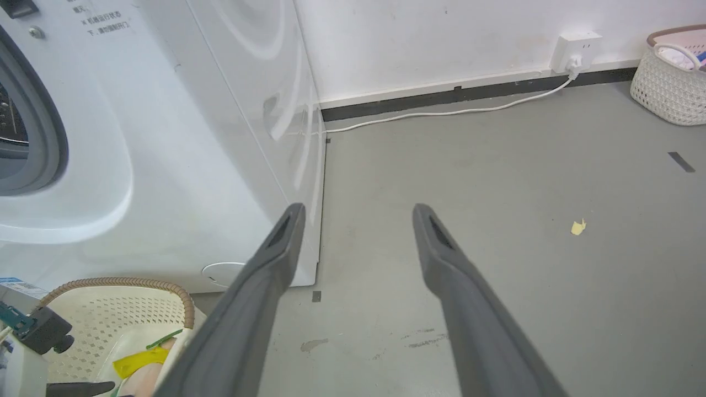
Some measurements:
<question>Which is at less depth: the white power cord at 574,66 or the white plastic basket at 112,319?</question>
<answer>The white plastic basket.</answer>
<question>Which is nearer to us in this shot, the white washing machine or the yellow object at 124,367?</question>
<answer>The white washing machine.</answer>
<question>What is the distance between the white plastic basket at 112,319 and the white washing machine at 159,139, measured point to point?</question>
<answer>Roughly 45.9 centimeters.</answer>
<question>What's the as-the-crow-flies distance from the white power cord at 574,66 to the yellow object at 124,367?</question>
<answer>Roughly 109.8 centimeters.</answer>
